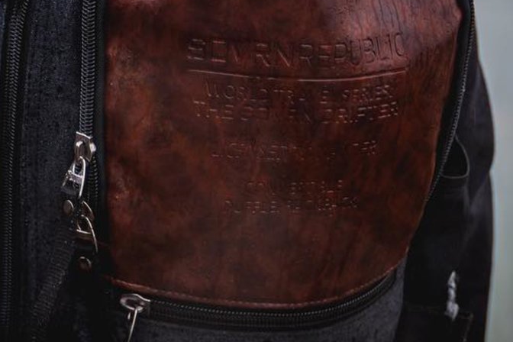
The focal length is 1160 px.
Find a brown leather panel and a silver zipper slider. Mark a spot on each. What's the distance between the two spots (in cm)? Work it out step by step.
Brown leather panel: pixel (270, 103), depth ≈ 65.0 cm
Silver zipper slider: pixel (78, 172), depth ≈ 67.9 cm
Difference across the image ≈ 11.6 cm
Depth difference = 67.9 - 65.0 = 2.9 cm
Straight-line distance = √(difference across the image² + depth difference²) = √(11.6² + 2.9²) = 12.0 cm
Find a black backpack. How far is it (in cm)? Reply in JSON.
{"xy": [195, 64], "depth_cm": 65.0}
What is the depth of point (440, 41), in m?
0.693
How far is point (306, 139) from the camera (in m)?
0.658
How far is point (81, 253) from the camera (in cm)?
69.8
